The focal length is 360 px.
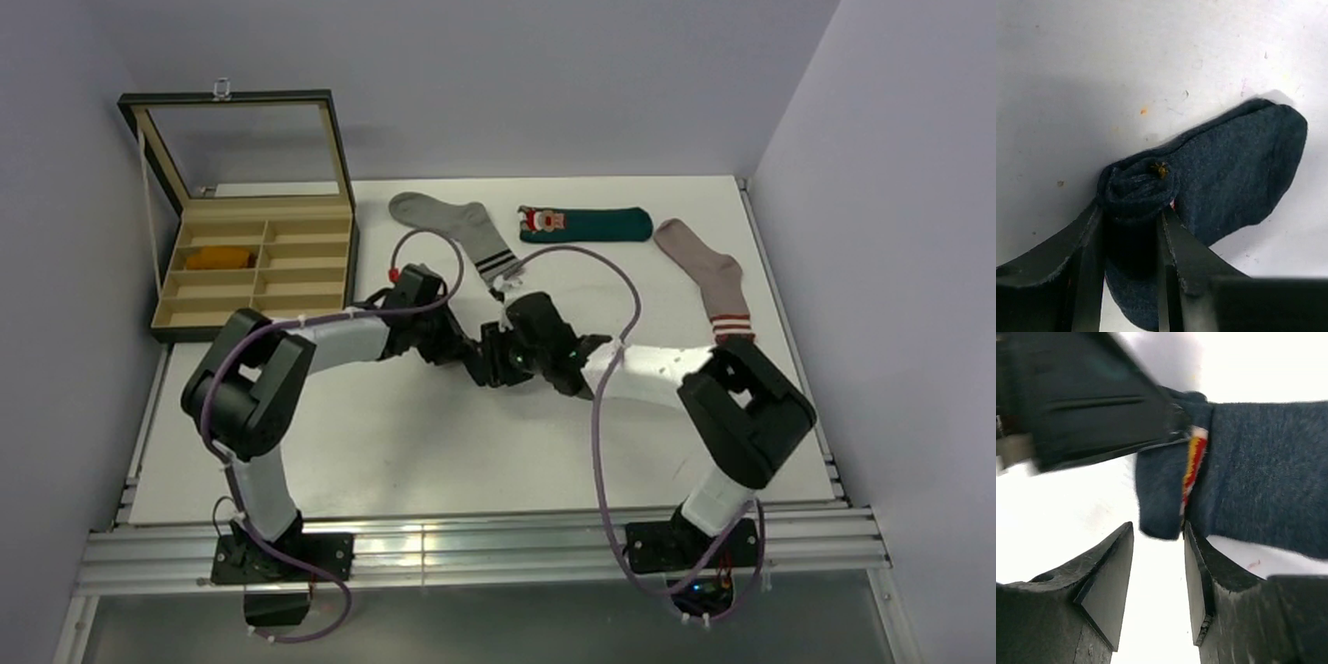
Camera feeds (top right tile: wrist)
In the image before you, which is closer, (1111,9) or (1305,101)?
(1111,9)

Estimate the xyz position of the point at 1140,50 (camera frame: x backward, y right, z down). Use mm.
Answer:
(-129, -8, -42)

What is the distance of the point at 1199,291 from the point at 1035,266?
48mm

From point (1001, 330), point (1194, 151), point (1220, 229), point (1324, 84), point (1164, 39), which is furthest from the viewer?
point (1324, 84)

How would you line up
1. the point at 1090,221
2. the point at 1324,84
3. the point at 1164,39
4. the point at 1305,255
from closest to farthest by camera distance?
the point at 1090,221, the point at 1164,39, the point at 1324,84, the point at 1305,255

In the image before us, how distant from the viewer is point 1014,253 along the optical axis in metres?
0.137

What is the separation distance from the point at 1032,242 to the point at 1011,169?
1.41 inches

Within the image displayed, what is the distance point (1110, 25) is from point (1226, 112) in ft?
0.256

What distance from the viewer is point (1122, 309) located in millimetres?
161

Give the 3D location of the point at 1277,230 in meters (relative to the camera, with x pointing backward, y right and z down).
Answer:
(-0.282, 0.090, 0.050)

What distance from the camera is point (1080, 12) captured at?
0.109 m

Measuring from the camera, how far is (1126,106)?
13.7cm

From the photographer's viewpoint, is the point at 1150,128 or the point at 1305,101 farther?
the point at 1305,101

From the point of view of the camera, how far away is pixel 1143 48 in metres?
0.129

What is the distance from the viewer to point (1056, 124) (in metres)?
0.122

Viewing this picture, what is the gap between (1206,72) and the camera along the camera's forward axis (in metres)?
0.154

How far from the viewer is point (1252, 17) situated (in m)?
0.155

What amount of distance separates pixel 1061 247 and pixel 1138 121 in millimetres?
68

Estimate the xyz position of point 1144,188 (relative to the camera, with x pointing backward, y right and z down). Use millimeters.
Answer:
(-141, -7, 9)

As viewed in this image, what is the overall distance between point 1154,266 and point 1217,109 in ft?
0.254

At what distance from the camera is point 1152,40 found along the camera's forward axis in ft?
0.426

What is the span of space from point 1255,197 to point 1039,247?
14.1 centimetres

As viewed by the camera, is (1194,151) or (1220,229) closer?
(1194,151)
